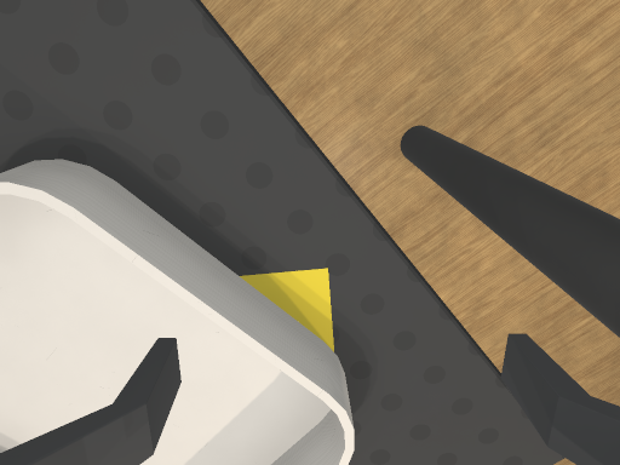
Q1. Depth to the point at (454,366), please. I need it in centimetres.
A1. About 31.2 cm.

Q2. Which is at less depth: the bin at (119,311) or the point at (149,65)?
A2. The point at (149,65).

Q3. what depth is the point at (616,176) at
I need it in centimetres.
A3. About 115.0 cm.

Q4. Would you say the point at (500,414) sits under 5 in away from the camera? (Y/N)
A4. N.

